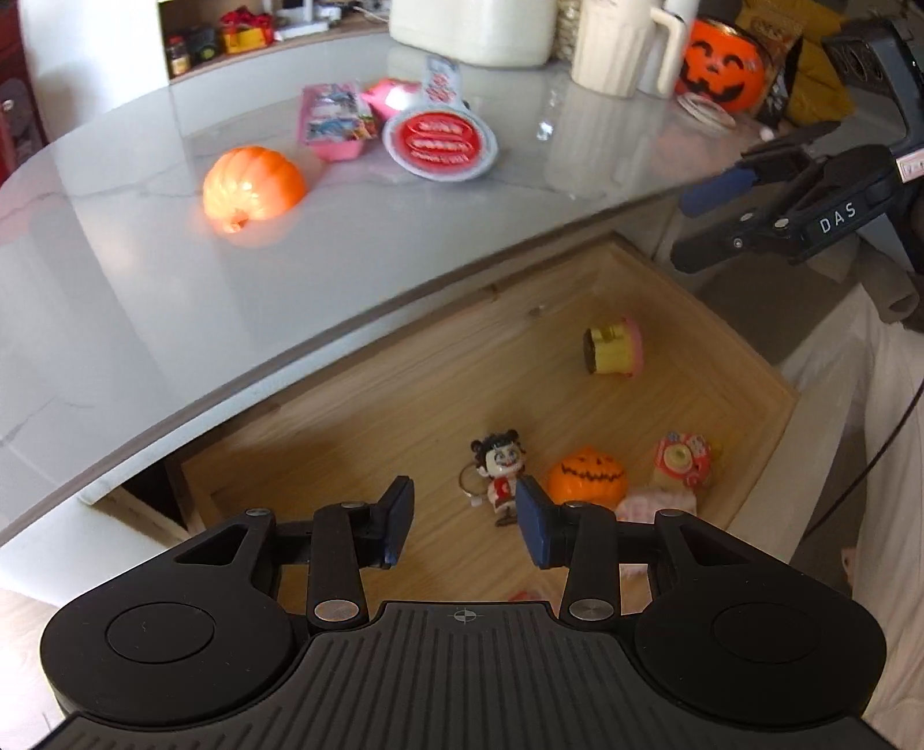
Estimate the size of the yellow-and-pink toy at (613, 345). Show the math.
Physical size ≈ 4.3 cm
Edge pixels: (613, 323), (613, 374)
Size in the image = 374 - 323 = 51 px
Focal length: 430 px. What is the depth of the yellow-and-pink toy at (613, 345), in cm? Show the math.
Depth = focal length * physical size / size in the image = 430 * 4.3 / 51 = 36.3 cm
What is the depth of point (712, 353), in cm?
34.0
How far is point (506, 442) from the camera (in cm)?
29.8
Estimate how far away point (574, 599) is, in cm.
6.4
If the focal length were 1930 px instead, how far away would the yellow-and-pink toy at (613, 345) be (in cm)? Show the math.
Depth = focal length * physical size / size in the image = 1930 * 4.3 / 51 = 162.7 cm
